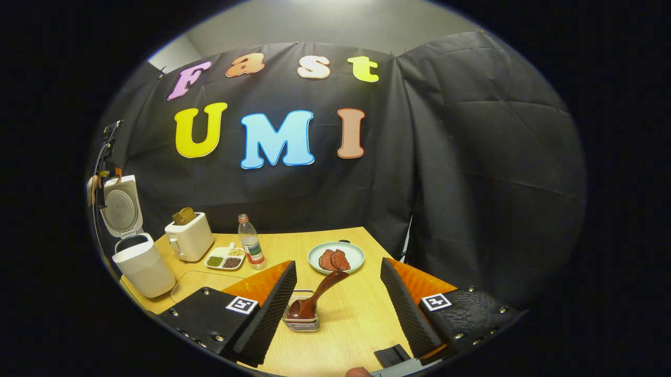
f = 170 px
> The bottle at column 251, row 249 or the spoon at column 316, row 295: which one is farther away from the camera?
the bottle
> the depth at the plate at column 355, row 257?
56.3 centimetres
> Which is farther away in this picture, the spot at pixel column 471, row 196 or the spot at pixel column 407, row 204?
the spot at pixel column 407, row 204
